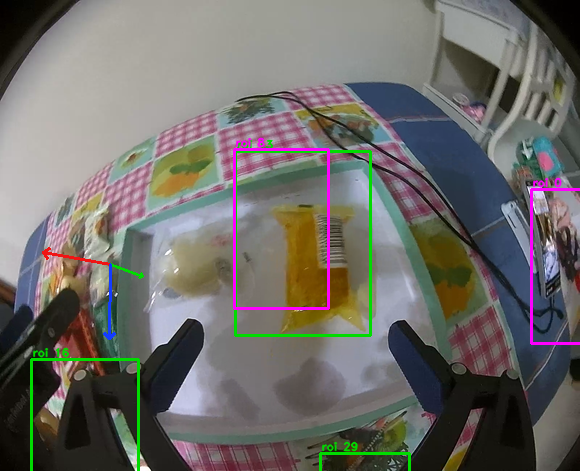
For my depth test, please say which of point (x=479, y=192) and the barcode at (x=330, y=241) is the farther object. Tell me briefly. Point (x=479, y=192) is more distant.
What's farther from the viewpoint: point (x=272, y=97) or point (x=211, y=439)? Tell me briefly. Point (x=272, y=97) sits farther back.
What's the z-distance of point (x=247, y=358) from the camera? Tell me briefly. The camera is 7.0in from point (x=247, y=358).
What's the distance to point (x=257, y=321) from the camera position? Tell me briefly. About 7.5in.
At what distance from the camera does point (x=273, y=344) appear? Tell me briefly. That's 7.1in.
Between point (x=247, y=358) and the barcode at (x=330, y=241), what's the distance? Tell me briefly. Straight line: 4.8in.
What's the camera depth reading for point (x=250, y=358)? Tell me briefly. The camera is 6.9in from point (x=250, y=358).
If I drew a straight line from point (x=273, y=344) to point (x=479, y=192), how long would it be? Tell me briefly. Around 13.1in, point to point.
